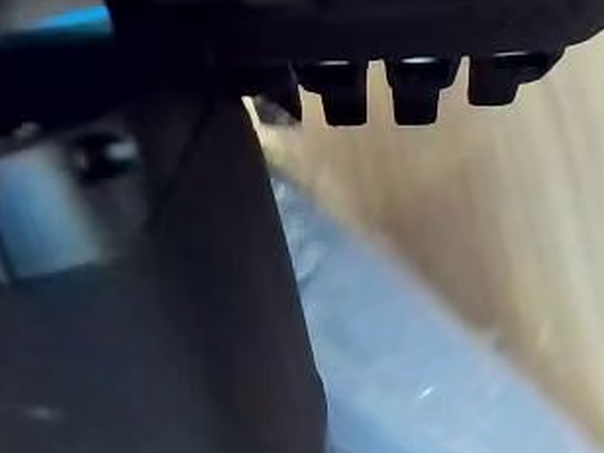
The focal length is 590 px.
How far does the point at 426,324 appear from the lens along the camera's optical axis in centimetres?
15.9

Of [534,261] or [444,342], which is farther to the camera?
[534,261]

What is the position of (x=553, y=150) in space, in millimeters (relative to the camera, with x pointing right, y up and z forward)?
(82, 25, 187)

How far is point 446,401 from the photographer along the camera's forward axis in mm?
160

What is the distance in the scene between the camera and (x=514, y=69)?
0.100 m

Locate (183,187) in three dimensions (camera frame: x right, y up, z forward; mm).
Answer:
(-11, 4, 55)

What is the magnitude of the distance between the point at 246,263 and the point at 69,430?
2.2 centimetres

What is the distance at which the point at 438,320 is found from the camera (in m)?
0.161

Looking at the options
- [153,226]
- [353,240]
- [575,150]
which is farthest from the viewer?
[575,150]

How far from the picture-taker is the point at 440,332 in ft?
0.527

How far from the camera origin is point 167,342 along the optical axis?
5.5 cm

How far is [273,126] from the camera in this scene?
13.2 cm

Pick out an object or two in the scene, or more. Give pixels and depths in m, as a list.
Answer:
- folder (463, 395): 0.161 m

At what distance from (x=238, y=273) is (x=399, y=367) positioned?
10.4 cm

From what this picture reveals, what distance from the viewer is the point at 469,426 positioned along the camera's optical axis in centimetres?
16.1

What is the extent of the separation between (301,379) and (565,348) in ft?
0.527

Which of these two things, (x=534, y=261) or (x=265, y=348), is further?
(x=534, y=261)
